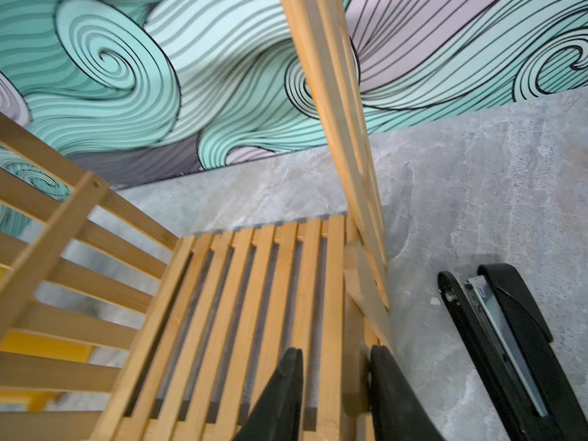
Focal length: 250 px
| the black stapler near column 506, row 343 L/R of the jaws | right |
| the black stapler near column 506, row 343 along-axis offset from the gripper tips | 6.6 centimetres |
